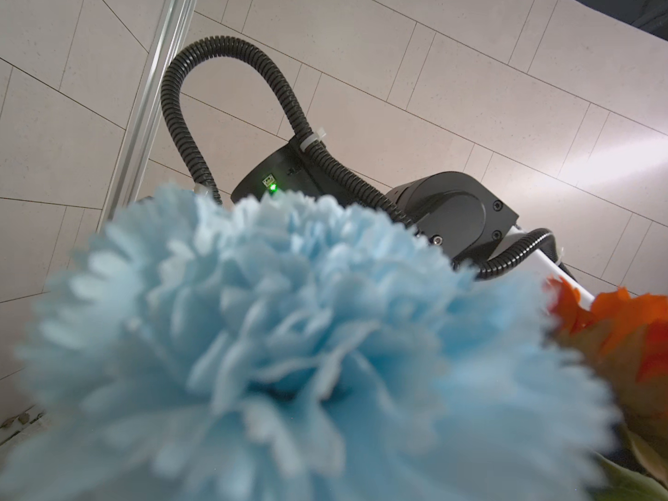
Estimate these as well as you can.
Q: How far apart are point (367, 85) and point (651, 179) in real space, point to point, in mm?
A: ~586 millimeters
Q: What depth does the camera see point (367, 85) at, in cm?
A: About 58.8 centimeters from the camera.
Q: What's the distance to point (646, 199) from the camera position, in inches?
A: Somewhere near 27.0 inches.
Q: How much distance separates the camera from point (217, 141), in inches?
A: Its depth is about 21.9 inches.
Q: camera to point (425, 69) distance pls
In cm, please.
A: I'd estimate 60.0 centimeters.
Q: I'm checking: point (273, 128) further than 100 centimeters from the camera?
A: no
